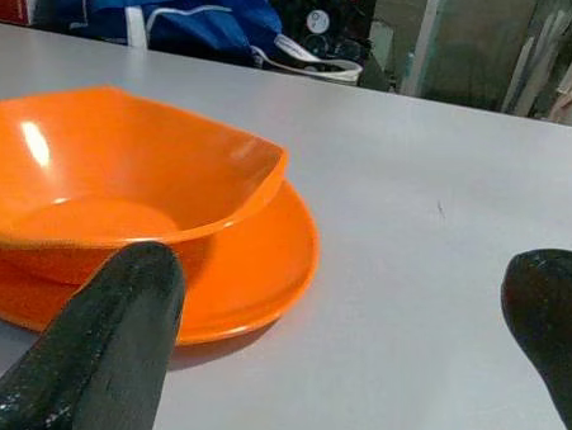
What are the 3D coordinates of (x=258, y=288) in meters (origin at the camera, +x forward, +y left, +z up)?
(0.260, 0.014, -0.038)

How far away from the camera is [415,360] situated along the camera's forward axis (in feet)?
0.78

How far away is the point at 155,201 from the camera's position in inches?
12.49

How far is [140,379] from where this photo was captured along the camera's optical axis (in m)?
0.08

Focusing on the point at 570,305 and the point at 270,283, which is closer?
the point at 570,305

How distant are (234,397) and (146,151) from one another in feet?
0.59

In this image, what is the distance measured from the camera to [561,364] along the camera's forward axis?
0.09m

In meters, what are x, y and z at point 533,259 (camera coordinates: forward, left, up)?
(0.093, -0.046, -0.008)

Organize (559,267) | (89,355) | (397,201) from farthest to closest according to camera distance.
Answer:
1. (397,201)
2. (559,267)
3. (89,355)

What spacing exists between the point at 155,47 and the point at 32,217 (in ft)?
2.00

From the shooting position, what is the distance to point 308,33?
1.04 m

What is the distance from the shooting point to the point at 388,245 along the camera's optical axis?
13.28 inches

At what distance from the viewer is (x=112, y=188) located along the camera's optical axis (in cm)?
31.8

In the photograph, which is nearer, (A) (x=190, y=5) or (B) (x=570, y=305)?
(B) (x=570, y=305)

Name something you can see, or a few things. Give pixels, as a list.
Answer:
- orange plate (273,253)

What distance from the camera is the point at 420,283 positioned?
0.978 ft

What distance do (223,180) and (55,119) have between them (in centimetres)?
10.9

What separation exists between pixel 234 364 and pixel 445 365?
0.10 metres
